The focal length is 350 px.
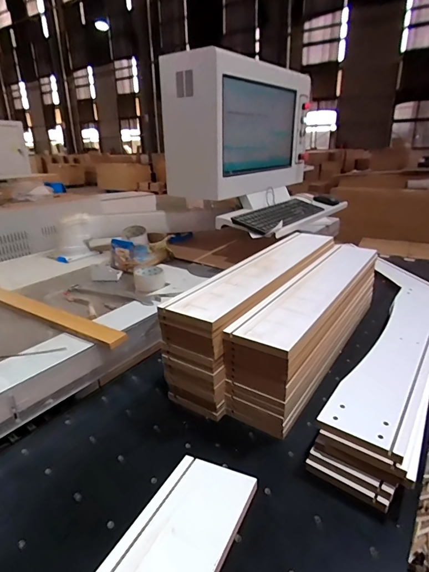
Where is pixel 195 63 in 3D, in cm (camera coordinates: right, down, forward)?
(-5.1, -60.9, 97.1)

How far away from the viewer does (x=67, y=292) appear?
955 mm

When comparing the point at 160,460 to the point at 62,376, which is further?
the point at 62,376

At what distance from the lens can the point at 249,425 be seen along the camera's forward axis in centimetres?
64.9

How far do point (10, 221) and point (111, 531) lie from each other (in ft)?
7.986

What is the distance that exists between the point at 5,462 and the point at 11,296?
44.0 centimetres

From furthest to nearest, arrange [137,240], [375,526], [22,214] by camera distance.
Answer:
[22,214]
[137,240]
[375,526]

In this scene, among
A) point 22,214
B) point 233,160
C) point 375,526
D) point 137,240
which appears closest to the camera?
point 375,526

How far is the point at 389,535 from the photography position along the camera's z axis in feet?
1.531

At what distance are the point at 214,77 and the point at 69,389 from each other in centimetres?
86.3

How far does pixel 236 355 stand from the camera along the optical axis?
610 millimetres

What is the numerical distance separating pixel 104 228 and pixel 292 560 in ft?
3.640

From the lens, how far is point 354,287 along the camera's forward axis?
3.107 ft

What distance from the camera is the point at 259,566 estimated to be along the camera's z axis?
0.432m

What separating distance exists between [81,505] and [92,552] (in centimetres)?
7.8

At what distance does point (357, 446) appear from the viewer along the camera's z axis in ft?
1.641

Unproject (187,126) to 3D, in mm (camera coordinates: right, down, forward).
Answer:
(-85, -495, 1097)

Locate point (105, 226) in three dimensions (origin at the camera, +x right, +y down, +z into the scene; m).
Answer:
(-0.391, -0.214, 1.273)

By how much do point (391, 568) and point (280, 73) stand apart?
1.440m

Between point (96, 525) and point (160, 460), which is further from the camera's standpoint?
point (160, 460)

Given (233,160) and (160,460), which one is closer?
(160,460)

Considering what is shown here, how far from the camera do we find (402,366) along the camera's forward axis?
679mm

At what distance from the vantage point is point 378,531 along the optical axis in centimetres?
47.0
